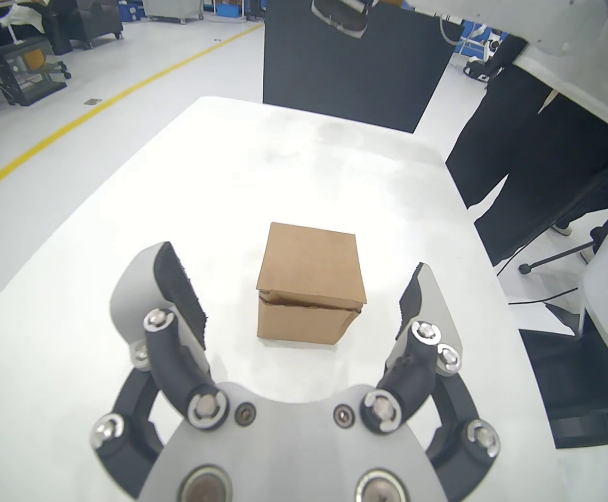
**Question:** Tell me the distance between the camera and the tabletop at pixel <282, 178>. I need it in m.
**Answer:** 0.397 m

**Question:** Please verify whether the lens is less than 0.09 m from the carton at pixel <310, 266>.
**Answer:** No

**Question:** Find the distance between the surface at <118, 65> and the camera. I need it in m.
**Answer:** 2.369 m

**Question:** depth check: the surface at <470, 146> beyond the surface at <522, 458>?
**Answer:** Yes

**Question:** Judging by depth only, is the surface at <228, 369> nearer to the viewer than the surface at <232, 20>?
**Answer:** Yes

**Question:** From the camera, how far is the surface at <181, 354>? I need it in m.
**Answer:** 0.070 m

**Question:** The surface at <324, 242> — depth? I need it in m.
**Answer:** 0.201 m

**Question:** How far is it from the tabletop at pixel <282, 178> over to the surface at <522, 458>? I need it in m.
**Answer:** 0.442 m

